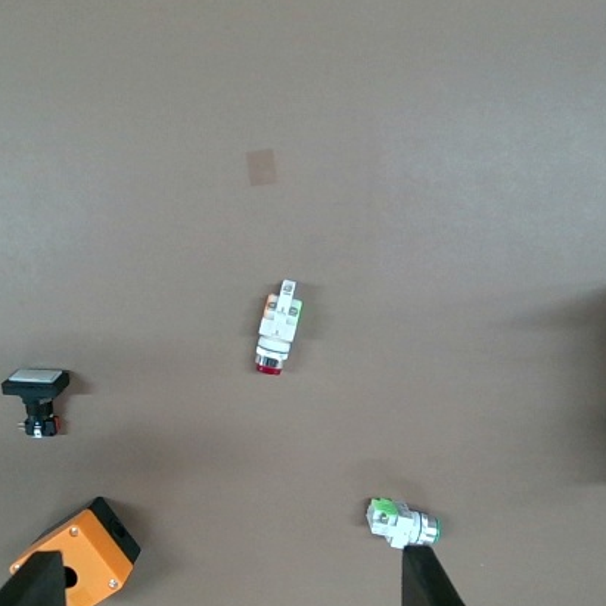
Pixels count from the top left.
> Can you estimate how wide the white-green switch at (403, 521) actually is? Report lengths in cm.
3.5 cm.
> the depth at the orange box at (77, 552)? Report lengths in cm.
48.7 cm.
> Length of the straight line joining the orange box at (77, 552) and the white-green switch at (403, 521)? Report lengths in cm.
28.4 cm.
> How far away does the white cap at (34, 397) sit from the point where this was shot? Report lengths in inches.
19.8 in.
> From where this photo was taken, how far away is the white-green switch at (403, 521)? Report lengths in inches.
19.9 in.
